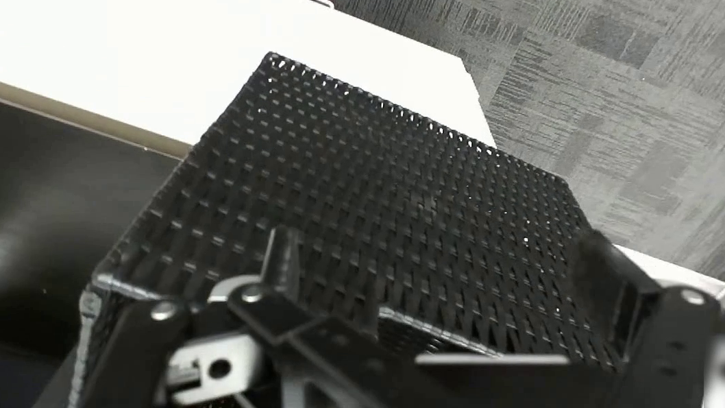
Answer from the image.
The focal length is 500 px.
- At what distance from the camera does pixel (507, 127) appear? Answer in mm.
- Looks like 1457 mm.
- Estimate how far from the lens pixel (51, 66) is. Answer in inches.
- It's roughly 21.5 in from the lens.
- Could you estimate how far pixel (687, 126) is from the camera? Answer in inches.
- Roughly 56.2 in.
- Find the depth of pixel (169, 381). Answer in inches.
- Close to 3.5 in.
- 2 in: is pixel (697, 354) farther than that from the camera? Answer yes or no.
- yes
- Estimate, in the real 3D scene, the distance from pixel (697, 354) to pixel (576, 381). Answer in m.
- Somewhere around 0.022 m.
